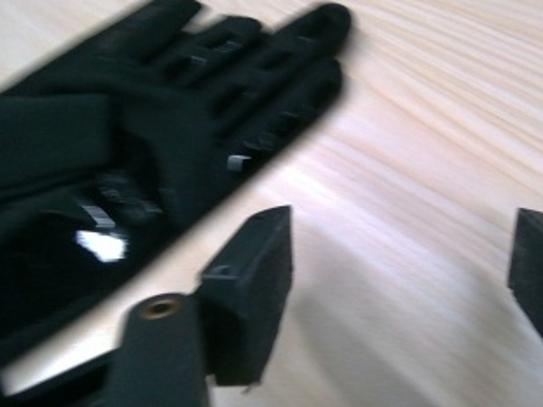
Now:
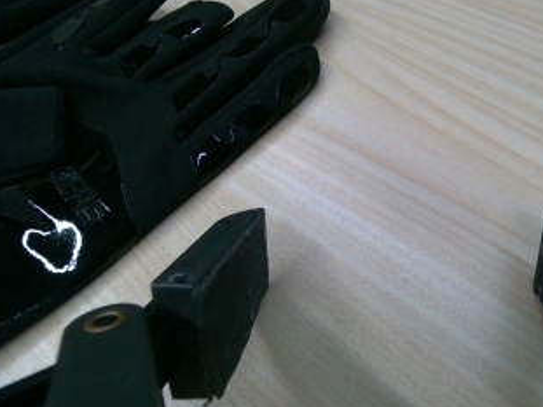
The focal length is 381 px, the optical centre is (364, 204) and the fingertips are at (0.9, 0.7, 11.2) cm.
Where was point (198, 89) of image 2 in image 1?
[232, 99]
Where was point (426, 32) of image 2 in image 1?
[446, 50]
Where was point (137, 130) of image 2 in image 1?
[173, 136]
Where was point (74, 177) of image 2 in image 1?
[118, 178]
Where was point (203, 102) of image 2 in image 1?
[236, 112]
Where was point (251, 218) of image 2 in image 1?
[280, 214]
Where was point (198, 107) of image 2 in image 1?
[232, 115]
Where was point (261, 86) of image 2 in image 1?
[288, 97]
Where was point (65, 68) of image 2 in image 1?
[112, 77]
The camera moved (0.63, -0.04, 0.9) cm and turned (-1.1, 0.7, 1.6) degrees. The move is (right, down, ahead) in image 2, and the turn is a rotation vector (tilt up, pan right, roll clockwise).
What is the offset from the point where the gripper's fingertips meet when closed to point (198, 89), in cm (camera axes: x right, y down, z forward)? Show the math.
Same point in image 1: (232, 99)
Lens distortion: small
With the camera's turn undone = (232, 99) rotated by (1.1, -0.7, -1.6) degrees = (223, 94)
Parallax in x = 223 - 198 = 25 px
Pixels from centre = 223 - 364 = -141 px
Depth = (focal length · move right - pixels from centre · move ahead) / parallax = (381 · 0.63 - (-141) · 0.9) / 25 = (240.03 - (-126.9)) / 25 = 366.93 / 25 = 14.7 cm
Right of the camera = (x - centre x) · depth / focal length = (198 - 364) · 14.7 / 381 = -6.4 cm
Down from the camera = (y - centre y) · depth / focal length = (89 - 204) · 14.7 / 381 = -4.4 cm
Offset = (right, down, depth) - fingertips = (-6.4, -4.4, 14.7) - (0.9, 0.7, 11.2) = (-7.3, -5.1, 3.5) cm
Would closing now pinch that exact spot? no
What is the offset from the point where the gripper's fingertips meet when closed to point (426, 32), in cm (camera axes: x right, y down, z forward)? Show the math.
Same point in image 1: (446, 50)
Lens distortion: small
With the camera's turn undone = (446, 50) rotated by (1.1, -0.7, -1.6) degrees = (437, 40)
Parallax in x = 437 - 426 = 11 px
Pixels from centre = 437 - 364 = 73 px
Depth = (focal length · move right - pixels from centre · move ahead) / parallax = (381 · 0.63 - 73 · 0.9) / 11 = (240.03 - 65.7) / 11 = 174.33 / 11 = 15.8 cm
Right of the camera = (x - centre x) · depth / focal length = (426 - 364) · 15.8 / 381 = 2.6 cm
Down from the camera = (y - centre y) · depth / focal length = (32 - 204) · 15.8 / 381 = -7.1 cm
Offset = (right, down, depth) - fingertips = (2.6, -7.1, 15.8) - (0.9, 0.7, 11.2) = (1.7, -7.8, 4.6) cm
Would closing now pinch that exact spot? no
